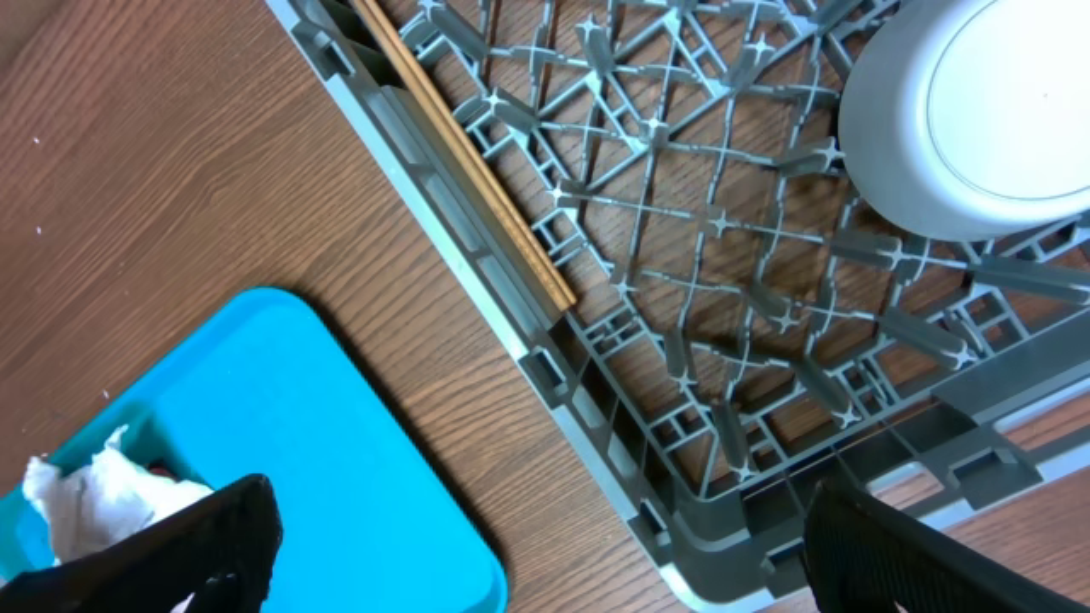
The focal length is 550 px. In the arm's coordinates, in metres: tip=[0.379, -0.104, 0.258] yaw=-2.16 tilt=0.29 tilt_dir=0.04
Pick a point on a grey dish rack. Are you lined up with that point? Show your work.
Grey dish rack: pixel (712, 513)
Where the gripper would land: (613, 282)
Offset right in the image ≈ 0.063 m
Offset up in the image ≈ -0.134 m
Image right, in the arm's axes = (cos(yaw), sin(yaw)) = (cos(-2.16), sin(-2.16)) = (-0.556, -0.831)
Image up, in the arm's axes = (-sin(yaw), cos(yaw)) = (0.831, -0.556)
Move = offset right * image right + offset up * image up = 0.063 * (-0.556, -0.831) + (-0.134) * (0.831, -0.556) = (-0.146, 0.022) m
Target = tip + move = (0.379, -0.104) + (-0.146, 0.022) = (0.233, -0.082) m
Length of the move = sqrt((-0.146)^2 + 0.022^2) = 0.148 m
Lined up (within 0.02 m)? 0.148 >= 0.02, so no
